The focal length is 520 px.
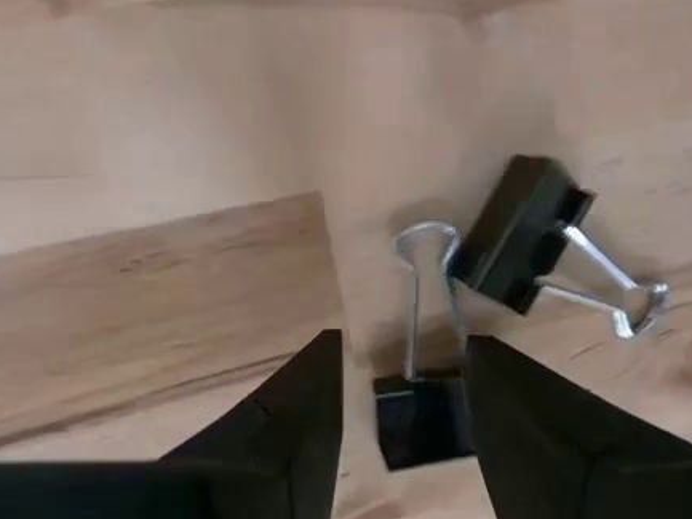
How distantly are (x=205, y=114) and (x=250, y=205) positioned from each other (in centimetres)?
2.1

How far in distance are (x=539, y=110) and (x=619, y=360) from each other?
6.9 cm

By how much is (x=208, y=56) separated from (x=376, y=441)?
9.7 cm

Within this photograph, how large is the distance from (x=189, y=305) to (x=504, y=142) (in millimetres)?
81

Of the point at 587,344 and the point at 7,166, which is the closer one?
the point at 7,166

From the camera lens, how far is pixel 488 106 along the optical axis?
0.385 feet

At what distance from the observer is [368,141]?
0.12 m

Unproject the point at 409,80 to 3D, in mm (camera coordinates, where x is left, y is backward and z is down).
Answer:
(-14, -114, -40)

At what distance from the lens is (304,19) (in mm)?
109

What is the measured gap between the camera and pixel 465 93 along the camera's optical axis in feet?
0.38

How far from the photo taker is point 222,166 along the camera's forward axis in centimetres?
11.2

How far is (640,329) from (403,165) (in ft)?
0.25

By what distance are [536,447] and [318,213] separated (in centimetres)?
6.8

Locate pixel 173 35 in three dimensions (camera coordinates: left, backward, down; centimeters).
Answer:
(3.5, -10.6, -4.6)

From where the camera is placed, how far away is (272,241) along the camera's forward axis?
0.12 metres

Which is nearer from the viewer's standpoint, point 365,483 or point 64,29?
point 64,29

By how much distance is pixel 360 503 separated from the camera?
5.20 inches

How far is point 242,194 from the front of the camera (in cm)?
11.4

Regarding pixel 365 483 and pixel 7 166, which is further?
pixel 365 483

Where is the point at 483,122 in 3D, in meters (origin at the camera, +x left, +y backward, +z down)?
(-0.032, -0.118, -0.032)

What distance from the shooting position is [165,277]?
115mm
